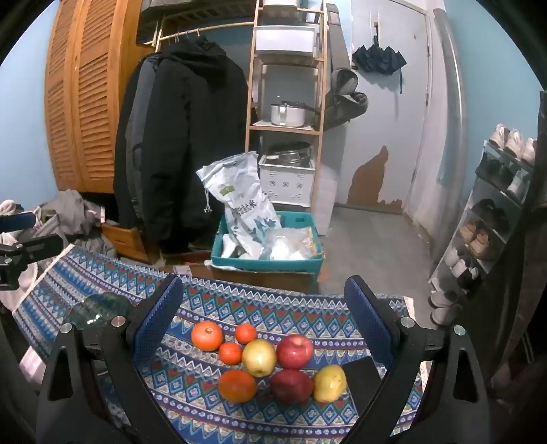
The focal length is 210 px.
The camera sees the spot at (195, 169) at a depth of 68.8 centimetres.
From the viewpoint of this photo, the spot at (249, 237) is 71.4 centimetres away.
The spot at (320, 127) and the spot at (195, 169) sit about 49.4 centimetres from each other.
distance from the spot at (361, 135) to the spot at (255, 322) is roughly 152.7 centimetres
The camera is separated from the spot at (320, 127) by 74.0 centimetres.
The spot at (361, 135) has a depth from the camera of 141.0 centimetres.
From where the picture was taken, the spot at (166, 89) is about 55.0 centimetres away.
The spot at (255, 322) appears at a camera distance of 43.6 centimetres.
